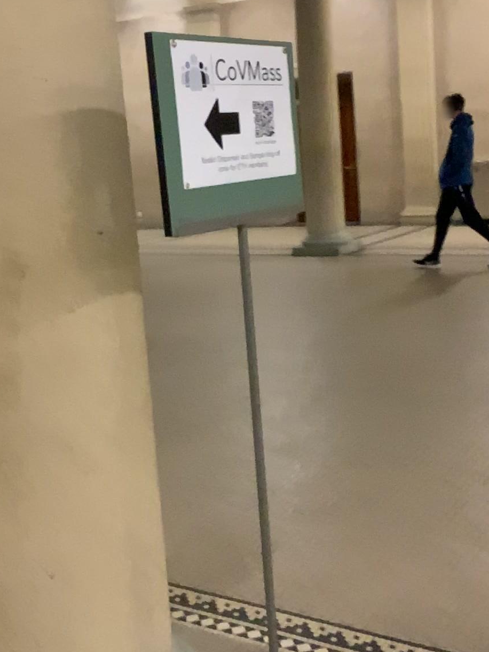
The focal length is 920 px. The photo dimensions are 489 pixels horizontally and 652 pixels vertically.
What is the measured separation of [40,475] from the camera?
2108 mm

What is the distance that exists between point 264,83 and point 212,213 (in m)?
0.34

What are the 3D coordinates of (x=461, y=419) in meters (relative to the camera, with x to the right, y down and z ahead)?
(1.15, 0.49, 4.88)

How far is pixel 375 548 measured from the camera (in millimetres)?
3575

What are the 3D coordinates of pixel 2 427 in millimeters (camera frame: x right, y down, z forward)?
(-541, 226, 2079)

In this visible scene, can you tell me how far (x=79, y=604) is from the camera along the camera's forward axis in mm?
2178

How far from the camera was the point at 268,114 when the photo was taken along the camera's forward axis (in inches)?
80.3

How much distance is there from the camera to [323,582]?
11.0ft

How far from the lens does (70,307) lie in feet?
6.79

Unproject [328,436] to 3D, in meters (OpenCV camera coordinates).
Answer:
(0.44, 0.57, 4.80)

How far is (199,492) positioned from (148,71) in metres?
2.82

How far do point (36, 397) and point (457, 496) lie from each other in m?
2.43

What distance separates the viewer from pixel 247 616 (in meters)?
3.13

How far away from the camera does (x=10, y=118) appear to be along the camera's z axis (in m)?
1.95

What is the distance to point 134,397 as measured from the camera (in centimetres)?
224
